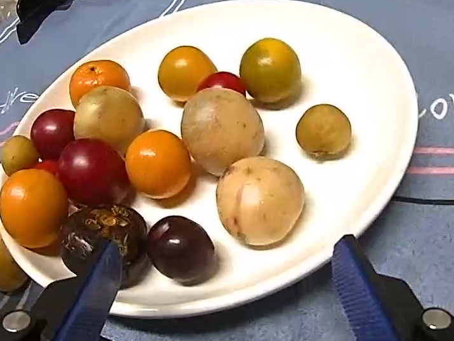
### Measuring in pixels up from the bottom edge of the photo, is the yellow fruit at (271,67) at a lesser height than the dark purple fruit at (179,248)?
no

### If this photo were printed on thin paper and viewed through the back against a light, would the yellow fruit at (271,67) appear to the left or right of the dark brown fruit at (115,222)?
left

### If a crop box centered on the yellow fruit at (271,67) were slid until it was centered on the dark brown fruit at (115,222), would it slide left or right?
left

### A time-of-flight sensor at the camera times light round trips. Which gives the longer round trip: the yellow fruit at (271,67) or the dark purple fruit at (179,248)?
the yellow fruit

